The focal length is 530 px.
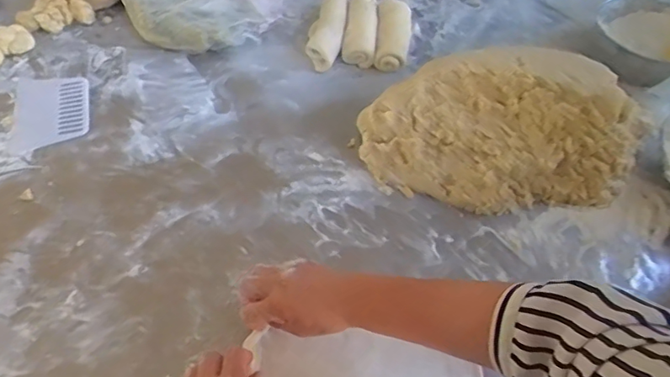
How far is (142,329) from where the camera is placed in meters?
0.63

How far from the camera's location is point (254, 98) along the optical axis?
2.798 ft

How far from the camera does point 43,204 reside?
0.72 metres

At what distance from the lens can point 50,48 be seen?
0.93 meters

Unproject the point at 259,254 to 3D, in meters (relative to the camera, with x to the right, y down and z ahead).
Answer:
(-0.099, 0.087, 0.695)

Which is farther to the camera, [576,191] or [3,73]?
[3,73]

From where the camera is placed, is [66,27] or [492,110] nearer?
[492,110]

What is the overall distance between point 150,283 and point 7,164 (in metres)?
0.31

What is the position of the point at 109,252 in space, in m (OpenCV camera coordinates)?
(-0.296, 0.083, 0.695)

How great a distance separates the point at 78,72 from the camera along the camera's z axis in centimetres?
90.2

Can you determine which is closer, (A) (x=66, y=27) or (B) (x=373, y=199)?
(B) (x=373, y=199)

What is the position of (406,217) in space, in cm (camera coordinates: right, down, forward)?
(9.8, 4.0, 72.9)

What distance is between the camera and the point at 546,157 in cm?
72.9

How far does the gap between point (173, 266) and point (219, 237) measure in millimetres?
69

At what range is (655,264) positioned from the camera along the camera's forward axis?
69.9 cm

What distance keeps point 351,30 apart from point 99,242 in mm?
538

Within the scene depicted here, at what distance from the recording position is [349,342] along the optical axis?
2.043ft

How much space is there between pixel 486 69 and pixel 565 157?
0.551 feet

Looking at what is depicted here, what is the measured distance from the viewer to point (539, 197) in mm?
735

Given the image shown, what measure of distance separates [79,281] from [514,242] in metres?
0.57

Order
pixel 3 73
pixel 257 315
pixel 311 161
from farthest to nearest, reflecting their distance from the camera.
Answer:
pixel 3 73
pixel 311 161
pixel 257 315

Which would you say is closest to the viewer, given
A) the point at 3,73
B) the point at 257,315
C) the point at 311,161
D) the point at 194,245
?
the point at 257,315

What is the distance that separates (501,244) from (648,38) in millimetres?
436
